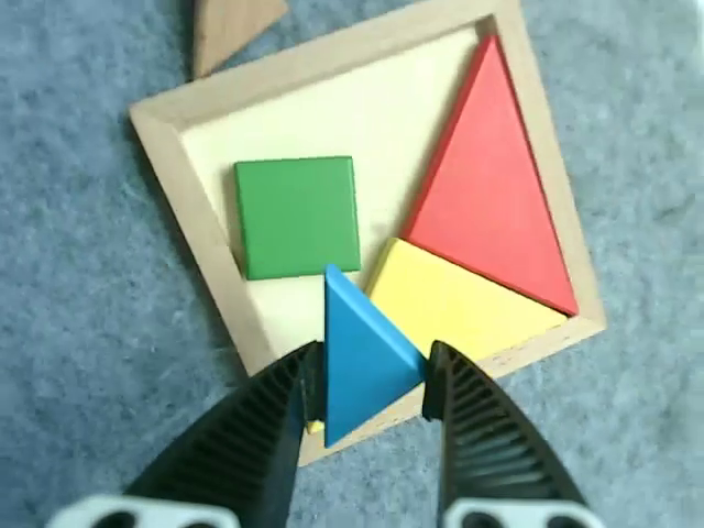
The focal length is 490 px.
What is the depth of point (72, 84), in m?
0.138
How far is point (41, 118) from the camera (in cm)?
13.8
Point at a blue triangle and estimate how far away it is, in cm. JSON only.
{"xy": [362, 367], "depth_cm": 11.1}
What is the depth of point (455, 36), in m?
0.155
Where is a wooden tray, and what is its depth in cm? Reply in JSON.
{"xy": [330, 59], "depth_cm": 14.3}
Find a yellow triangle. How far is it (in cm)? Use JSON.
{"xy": [462, 309], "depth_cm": 16.0}
